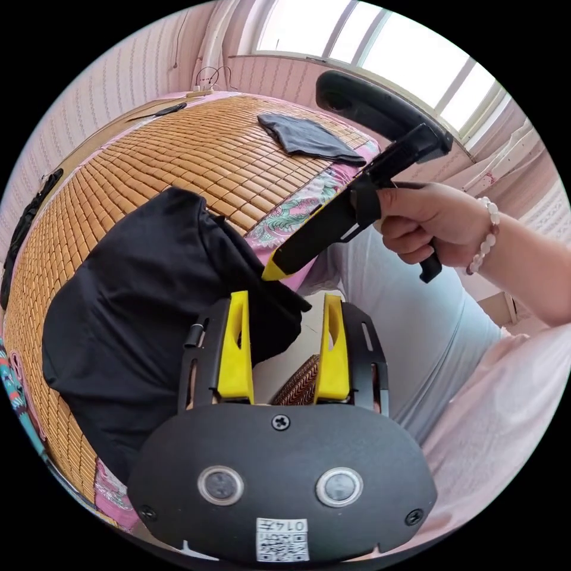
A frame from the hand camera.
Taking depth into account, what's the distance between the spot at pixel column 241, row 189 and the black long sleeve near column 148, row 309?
Around 0.281 meters, point to point.

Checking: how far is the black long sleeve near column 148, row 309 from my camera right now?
Close to 0.173 meters.

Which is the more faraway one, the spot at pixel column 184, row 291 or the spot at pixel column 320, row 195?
The spot at pixel column 320, row 195, it's more distant.

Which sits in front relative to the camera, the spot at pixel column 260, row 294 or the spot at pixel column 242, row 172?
The nearer one is the spot at pixel column 260, row 294.

